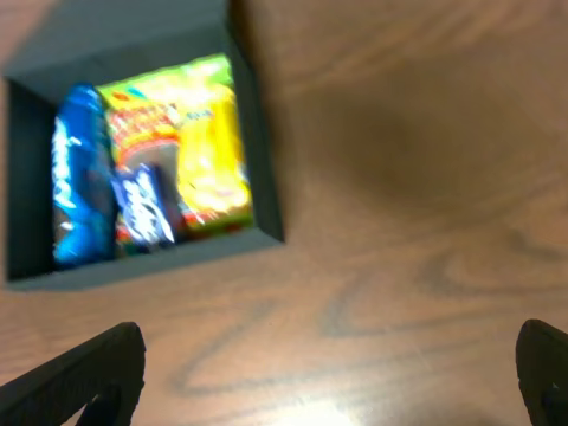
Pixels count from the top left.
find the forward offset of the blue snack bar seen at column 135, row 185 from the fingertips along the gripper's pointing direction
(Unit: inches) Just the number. 8.4
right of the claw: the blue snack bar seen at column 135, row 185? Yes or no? No.
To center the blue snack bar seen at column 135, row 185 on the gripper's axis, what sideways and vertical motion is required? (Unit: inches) left 6.0 / down 1.5
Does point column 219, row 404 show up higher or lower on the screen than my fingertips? Lower.
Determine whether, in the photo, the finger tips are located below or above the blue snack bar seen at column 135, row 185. Below.
